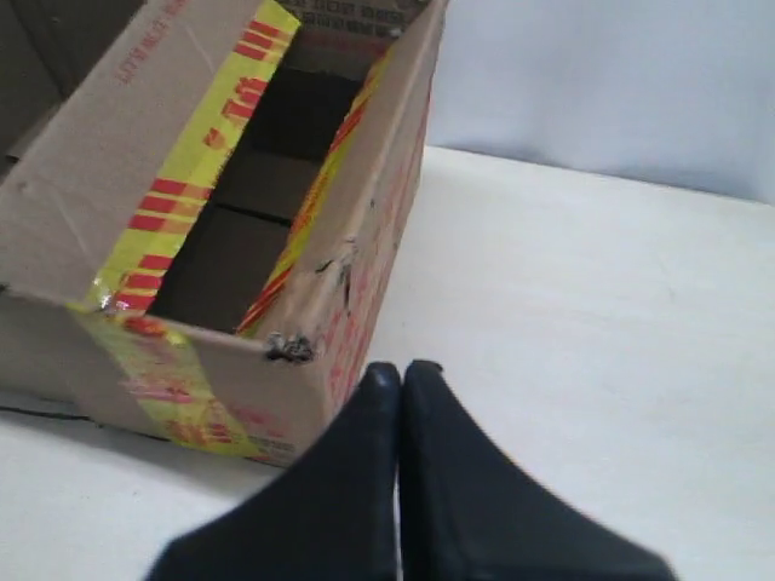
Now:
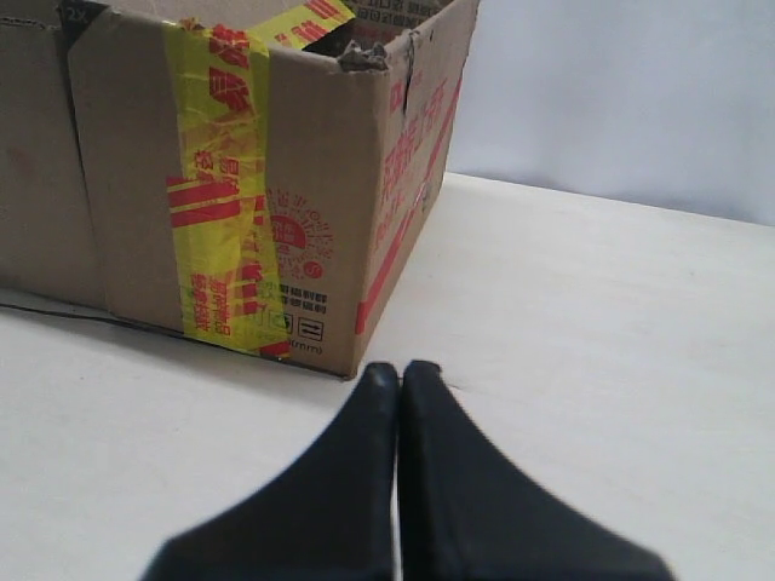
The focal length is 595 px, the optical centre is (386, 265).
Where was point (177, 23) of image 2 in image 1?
[84, 309]
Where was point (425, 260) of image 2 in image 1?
[401, 301]
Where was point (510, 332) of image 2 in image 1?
[479, 401]
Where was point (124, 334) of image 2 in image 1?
[116, 437]
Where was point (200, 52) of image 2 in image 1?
[116, 330]
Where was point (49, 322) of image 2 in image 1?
[46, 426]
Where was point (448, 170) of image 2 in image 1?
[433, 139]
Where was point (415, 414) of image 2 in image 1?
on the gripper
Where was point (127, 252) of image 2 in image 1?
[99, 399]
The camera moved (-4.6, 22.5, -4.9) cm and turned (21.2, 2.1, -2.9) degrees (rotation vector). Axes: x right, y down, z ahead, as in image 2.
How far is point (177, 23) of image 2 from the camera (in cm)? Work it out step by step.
Match in image 1: (84, 309)
Lens distortion: small
Without the rotation = (84, 309) rotated by (-21.2, -2.1, 2.9) degrees = (16, 533)
Shift in y = 533 − 23 = 510 px
Pixels from centre = 533 − 265 = 268 px
Depth = (focal length × move down − pixels from centre × move ahead) ÷ shift = (595 × 22.5 − 268 × (-4.9)) ÷ 510 = (13387.5 − (-1313.2)) ÷ 510 = 14700.7 ÷ 510 = 28.8 cm
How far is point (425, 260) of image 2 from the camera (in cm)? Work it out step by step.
Match in image 1: (401, 301)
Lens distortion: small
Without the rotation = (401, 301) rotated by (-21.2, -2.1, 2.9) degrees = (371, 538)
Shift in y = 538 − 260 = 278 px
Pixels from centre = 538 − 265 = 273 px
Depth = (focal length × move down − pixels from centre × move ahead) ÷ shift = (595 × 22.5 − 273 × (-4.9)) ÷ 278 = (13387.5 − (-1337.7)) ÷ 278 = 14725.2 ÷ 278 = 53.0 cm
